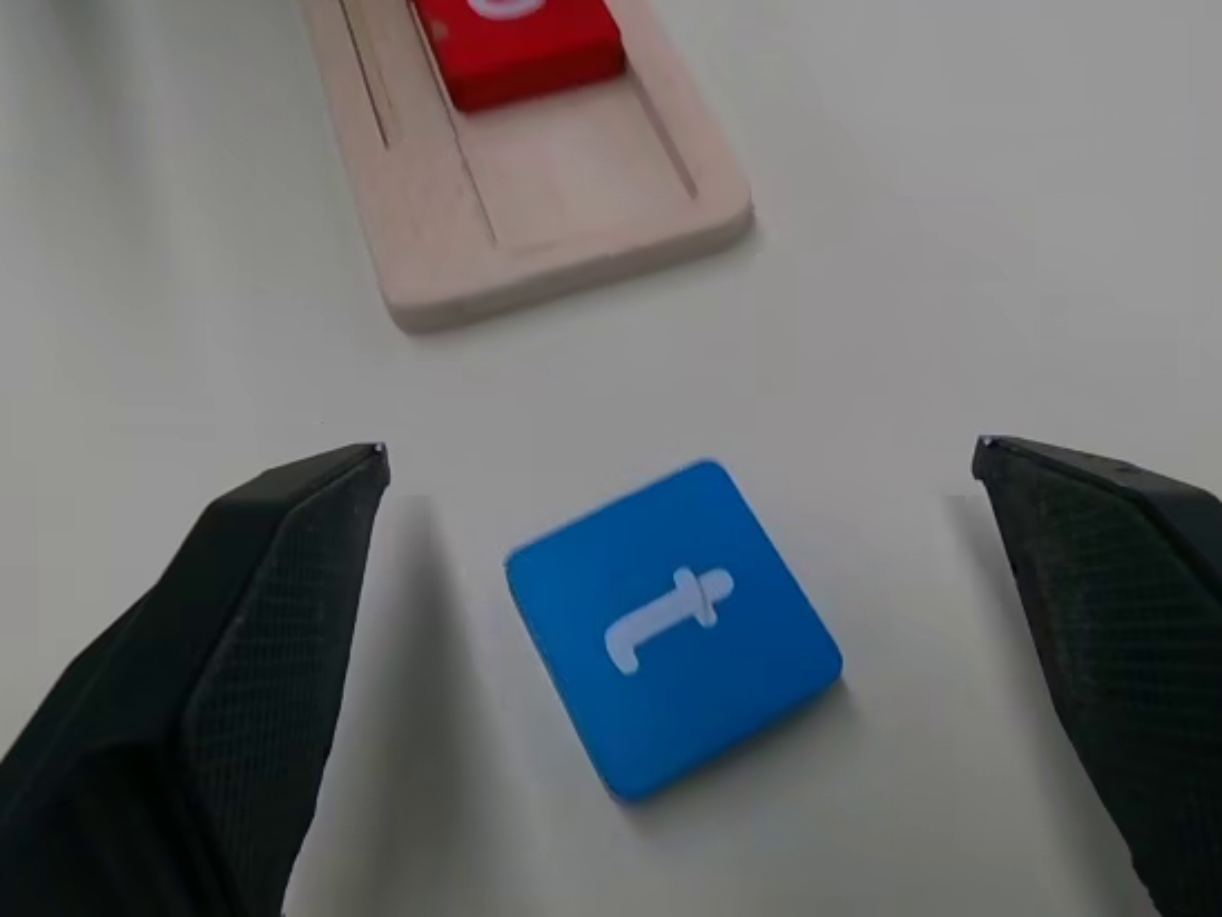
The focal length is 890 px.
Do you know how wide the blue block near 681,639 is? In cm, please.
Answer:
3.2 cm
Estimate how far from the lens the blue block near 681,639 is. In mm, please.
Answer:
106 mm
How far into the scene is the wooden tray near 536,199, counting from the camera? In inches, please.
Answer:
5.9 in
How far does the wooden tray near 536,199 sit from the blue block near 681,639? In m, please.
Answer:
0.078 m
